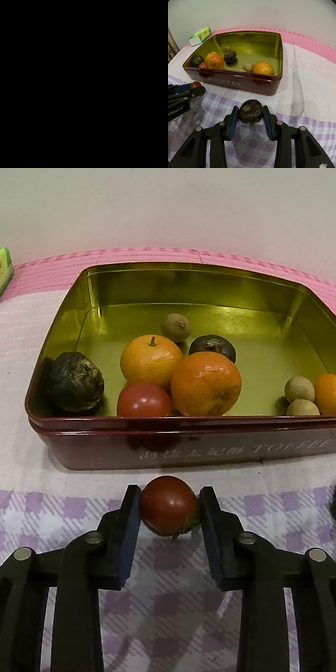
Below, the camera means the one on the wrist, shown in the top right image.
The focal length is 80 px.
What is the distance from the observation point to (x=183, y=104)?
73mm

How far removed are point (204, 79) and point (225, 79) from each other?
0.063m

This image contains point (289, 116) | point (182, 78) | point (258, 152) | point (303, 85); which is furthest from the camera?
point (182, 78)

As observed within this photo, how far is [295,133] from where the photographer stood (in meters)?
0.061

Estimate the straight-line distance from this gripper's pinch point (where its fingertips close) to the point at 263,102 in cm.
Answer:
2.5

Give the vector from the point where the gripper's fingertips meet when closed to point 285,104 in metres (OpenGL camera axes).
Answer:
(0.061, 0.007, 0.000)

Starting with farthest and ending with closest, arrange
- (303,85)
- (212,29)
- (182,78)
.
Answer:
(212,29) > (182,78) > (303,85)

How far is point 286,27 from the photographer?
1.006 ft

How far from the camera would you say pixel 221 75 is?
12.5 centimetres

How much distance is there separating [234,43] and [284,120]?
0.279 m

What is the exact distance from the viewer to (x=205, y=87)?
0.528 feet

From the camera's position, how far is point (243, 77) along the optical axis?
11.4cm

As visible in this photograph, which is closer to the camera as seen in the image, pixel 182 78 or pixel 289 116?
pixel 289 116

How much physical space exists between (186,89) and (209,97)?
61mm

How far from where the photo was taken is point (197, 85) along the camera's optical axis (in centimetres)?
13.9

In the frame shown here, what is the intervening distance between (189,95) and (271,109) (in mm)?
139

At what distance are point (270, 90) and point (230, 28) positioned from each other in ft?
1.532

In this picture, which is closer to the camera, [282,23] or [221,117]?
[221,117]

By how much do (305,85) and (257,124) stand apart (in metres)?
0.124

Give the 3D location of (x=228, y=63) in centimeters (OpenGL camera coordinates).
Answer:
(-6.1, 5.5, -19.9)

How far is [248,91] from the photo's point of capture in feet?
0.481

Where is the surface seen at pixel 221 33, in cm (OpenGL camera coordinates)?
(-10.4, 17.9, -22.9)

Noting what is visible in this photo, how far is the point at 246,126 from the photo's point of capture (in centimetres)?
11.2

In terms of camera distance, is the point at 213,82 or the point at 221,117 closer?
the point at 221,117

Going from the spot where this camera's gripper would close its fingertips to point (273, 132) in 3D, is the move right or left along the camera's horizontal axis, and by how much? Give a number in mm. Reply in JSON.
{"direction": "right", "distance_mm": 23}

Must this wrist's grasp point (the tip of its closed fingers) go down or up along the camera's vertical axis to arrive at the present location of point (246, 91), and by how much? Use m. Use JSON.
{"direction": "up", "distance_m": 0.028}

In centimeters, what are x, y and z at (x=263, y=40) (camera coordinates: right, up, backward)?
(3.8, 13.8, -22.2)
